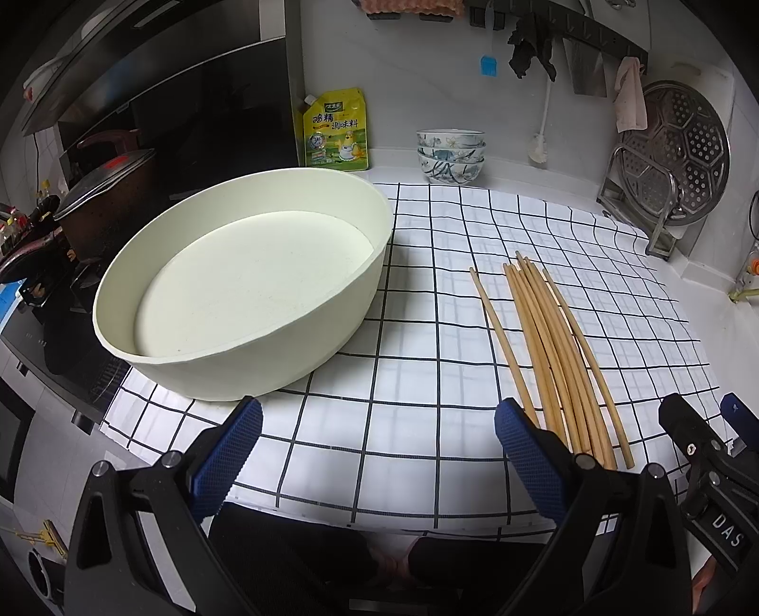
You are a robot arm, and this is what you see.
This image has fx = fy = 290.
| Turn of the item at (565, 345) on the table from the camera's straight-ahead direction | 15° |
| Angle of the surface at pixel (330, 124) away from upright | 18° |
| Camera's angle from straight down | 45° |
